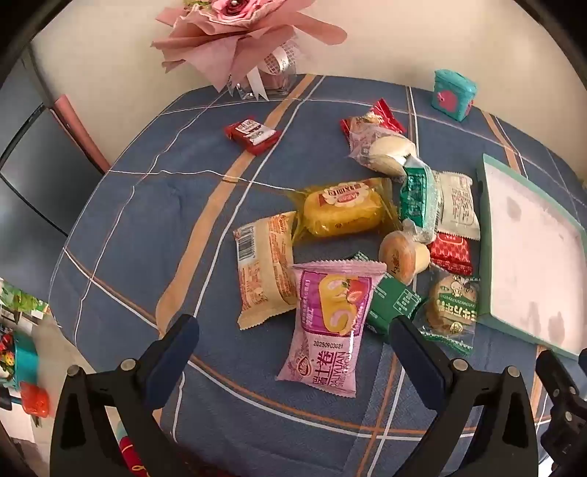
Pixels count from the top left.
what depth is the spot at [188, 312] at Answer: 20.5 centimeters
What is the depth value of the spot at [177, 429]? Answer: 14.7 centimeters
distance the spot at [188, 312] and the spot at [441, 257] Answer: 25.4 centimeters
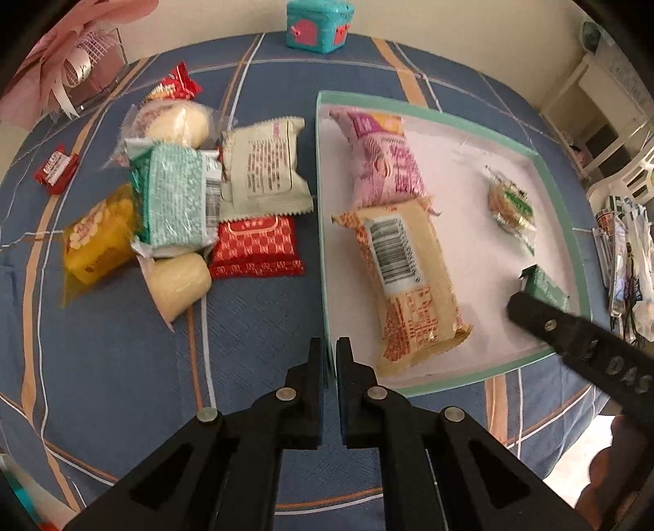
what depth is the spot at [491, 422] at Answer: 14.3 centimeters
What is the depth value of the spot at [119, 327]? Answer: 13.1 centimeters
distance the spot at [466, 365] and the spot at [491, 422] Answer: 6.0 centimeters
